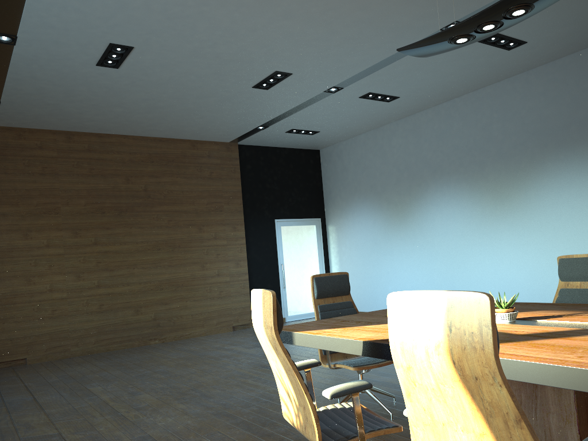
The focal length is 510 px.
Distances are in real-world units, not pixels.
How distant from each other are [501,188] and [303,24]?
13.7ft

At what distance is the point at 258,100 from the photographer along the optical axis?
769 centimetres

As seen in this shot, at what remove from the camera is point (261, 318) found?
248 centimetres

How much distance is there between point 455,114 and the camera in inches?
331

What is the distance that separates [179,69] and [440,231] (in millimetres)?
5053

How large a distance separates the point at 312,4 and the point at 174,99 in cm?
308

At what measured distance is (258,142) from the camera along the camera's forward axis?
10.3m

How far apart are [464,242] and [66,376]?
20.6ft

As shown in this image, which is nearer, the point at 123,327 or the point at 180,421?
the point at 180,421

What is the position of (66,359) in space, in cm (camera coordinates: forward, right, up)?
(801, -358, -182)

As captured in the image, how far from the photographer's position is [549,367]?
6.07 feet

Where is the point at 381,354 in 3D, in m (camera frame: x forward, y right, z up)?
(2.58, 0.44, -0.56)

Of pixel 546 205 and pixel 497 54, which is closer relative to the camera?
pixel 497 54

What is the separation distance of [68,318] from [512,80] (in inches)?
308

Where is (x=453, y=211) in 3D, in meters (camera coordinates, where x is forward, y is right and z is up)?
(8.52, 2.68, 0.55)

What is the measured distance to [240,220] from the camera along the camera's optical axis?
33.2ft

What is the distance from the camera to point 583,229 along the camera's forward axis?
6.80 m

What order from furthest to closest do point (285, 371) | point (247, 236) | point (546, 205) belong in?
point (247, 236) > point (546, 205) > point (285, 371)

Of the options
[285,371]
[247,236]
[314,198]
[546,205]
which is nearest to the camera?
[285,371]

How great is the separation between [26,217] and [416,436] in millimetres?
7838

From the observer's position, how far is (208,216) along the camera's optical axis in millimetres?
9741

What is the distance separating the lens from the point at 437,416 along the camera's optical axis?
1.65m

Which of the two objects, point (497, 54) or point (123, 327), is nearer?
point (497, 54)
